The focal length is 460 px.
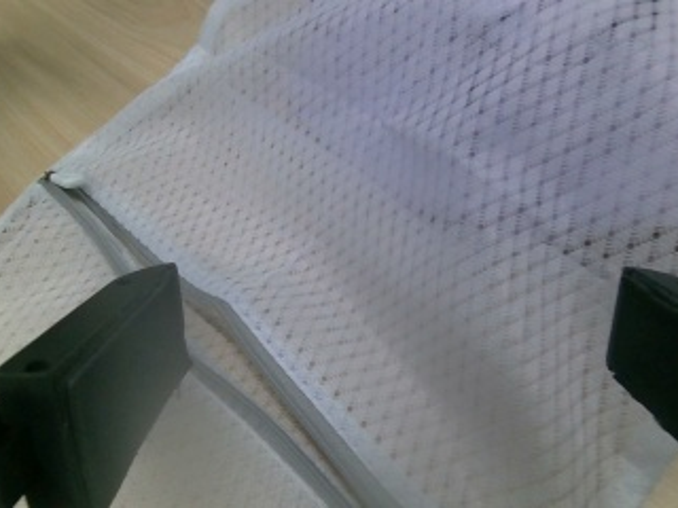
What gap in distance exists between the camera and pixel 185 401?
172 mm

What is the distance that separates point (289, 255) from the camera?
19.8 centimetres

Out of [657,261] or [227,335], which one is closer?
[657,261]

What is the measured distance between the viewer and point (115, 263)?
20.9 centimetres

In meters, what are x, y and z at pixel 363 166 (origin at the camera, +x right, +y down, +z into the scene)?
(0.011, -0.038, 0.198)

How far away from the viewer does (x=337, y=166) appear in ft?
0.667

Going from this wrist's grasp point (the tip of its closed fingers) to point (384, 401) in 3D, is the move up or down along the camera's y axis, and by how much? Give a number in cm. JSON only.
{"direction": "down", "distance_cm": 4.5}

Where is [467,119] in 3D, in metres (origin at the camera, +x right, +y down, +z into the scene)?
(0.049, -0.052, 0.175)

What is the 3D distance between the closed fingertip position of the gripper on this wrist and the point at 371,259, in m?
0.072

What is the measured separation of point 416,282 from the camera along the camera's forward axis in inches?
6.82

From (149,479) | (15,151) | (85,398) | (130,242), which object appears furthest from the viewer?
(15,151)

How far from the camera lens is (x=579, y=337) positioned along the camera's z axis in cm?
14.6

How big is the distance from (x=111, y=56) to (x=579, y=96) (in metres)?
0.273

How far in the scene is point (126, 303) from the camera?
0.076m

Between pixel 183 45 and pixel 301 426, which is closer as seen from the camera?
pixel 301 426

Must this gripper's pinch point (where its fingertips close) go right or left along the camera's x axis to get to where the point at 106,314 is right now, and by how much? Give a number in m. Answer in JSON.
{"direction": "left", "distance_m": 0.049}

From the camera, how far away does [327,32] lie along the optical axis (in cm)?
22.1

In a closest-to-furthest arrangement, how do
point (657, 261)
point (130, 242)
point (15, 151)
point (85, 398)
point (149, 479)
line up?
point (85, 398)
point (657, 261)
point (149, 479)
point (130, 242)
point (15, 151)

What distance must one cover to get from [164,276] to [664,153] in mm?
149

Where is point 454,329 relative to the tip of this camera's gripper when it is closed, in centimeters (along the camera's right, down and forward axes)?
(2.9, 2.0, 5.1)

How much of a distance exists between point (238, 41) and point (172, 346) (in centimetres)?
20.7

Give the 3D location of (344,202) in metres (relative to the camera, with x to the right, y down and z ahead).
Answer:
(0.002, -0.022, 0.197)

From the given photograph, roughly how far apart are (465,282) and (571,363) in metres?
0.043

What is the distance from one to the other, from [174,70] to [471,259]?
196 mm

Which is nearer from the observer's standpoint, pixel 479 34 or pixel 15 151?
pixel 479 34

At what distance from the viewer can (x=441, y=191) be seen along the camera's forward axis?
17.8 cm

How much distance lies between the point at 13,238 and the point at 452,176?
0.679ft
